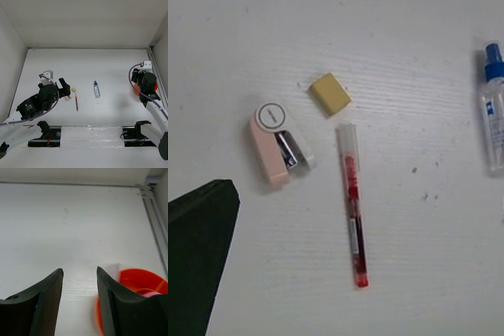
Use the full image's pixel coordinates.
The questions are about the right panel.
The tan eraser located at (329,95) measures 33 millimetres across.
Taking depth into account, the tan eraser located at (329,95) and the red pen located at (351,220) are 110 millimetres apart.
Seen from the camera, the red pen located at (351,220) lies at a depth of 388 millimetres.
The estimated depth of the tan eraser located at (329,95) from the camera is 395 millimetres.
